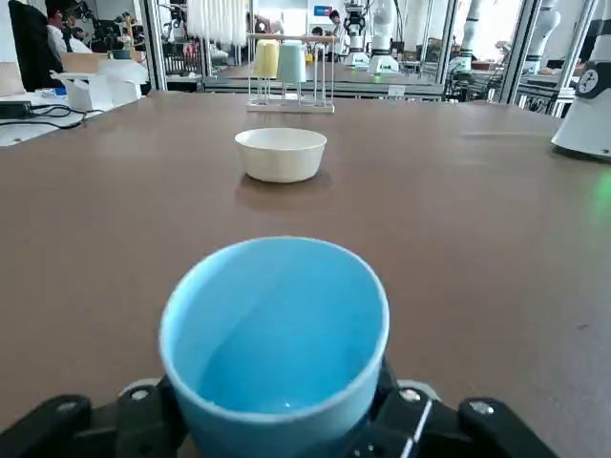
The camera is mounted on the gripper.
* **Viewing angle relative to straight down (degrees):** 64
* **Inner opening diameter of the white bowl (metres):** 0.105
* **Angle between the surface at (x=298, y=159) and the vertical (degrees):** 10
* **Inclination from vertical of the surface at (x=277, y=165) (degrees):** 9
